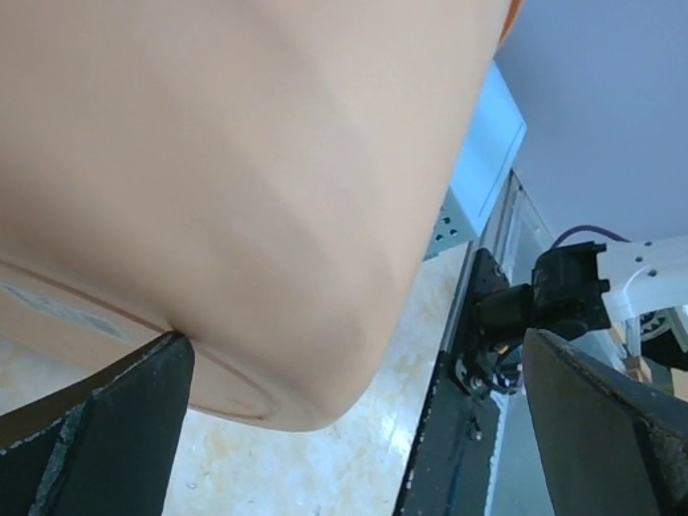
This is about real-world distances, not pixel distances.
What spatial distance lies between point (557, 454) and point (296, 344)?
0.231ft

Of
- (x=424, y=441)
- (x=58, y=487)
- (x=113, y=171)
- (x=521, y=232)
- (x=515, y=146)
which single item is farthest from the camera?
(x=521, y=232)

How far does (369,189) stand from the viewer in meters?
0.163

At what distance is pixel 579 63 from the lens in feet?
2.423

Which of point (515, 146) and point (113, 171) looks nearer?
point (113, 171)

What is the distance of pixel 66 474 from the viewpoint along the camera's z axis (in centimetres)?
8.5

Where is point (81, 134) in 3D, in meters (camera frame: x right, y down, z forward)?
(-0.058, -0.027, 0.128)

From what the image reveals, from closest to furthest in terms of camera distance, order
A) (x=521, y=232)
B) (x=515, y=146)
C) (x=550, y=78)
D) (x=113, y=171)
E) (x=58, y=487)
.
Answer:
(x=58, y=487) < (x=113, y=171) < (x=515, y=146) < (x=550, y=78) < (x=521, y=232)

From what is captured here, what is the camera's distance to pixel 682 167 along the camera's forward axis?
30.85 inches

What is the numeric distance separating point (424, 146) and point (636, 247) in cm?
42.8

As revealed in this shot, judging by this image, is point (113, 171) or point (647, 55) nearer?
point (113, 171)

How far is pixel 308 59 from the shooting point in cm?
15.3

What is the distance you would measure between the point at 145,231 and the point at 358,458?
1.175 ft

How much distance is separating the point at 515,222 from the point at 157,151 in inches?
29.15

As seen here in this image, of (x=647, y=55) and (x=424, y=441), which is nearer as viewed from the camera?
(x=424, y=441)

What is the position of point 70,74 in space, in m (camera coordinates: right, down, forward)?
(-0.061, -0.041, 0.130)

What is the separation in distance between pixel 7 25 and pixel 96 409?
89mm

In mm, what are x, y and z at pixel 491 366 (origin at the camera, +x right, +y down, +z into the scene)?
(161, 119, 621)

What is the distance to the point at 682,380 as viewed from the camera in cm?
308.8

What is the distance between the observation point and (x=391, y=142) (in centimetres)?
17.2

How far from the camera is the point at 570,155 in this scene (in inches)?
32.56

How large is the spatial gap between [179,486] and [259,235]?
24.1 cm

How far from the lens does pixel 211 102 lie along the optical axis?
0.457 ft
